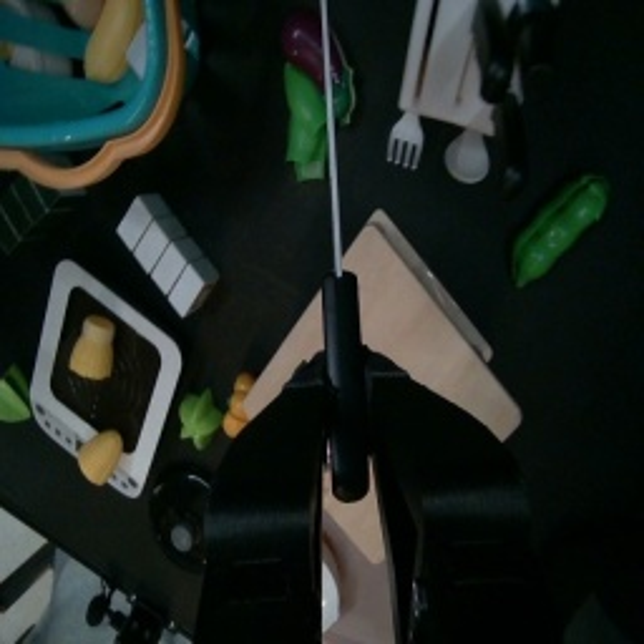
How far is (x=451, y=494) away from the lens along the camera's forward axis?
7.2 cm

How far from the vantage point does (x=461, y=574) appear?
0.070 metres

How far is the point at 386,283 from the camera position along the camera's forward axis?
0.265 metres

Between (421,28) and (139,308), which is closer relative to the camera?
(421,28)

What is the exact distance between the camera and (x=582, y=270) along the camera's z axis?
1.105 feet

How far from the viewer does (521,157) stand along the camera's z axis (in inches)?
7.93

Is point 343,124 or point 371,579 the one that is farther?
point 371,579

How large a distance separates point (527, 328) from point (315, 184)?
0.706 feet

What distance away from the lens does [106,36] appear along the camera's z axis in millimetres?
342

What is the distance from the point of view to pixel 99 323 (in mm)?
380

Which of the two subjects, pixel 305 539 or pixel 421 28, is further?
pixel 421 28

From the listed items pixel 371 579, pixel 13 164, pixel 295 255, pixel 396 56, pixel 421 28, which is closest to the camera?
pixel 421 28

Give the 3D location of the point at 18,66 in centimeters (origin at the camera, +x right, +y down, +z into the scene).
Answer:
(-25.7, -16.0, 32.9)

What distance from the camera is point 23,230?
0.389 meters

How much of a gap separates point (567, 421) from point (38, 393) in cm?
55.0

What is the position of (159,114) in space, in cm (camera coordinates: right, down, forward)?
(-10.8, -10.1, 25.7)

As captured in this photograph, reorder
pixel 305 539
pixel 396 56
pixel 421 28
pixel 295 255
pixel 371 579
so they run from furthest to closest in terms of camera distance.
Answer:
pixel 371 579 > pixel 295 255 > pixel 396 56 > pixel 421 28 > pixel 305 539

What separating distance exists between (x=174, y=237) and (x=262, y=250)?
8.3cm

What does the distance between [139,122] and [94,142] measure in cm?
3.7

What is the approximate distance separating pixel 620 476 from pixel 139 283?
0.496m

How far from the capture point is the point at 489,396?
268 millimetres

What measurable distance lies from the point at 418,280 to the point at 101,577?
517 mm

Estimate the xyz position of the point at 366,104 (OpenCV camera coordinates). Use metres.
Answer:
(0.036, -0.140, 0.341)
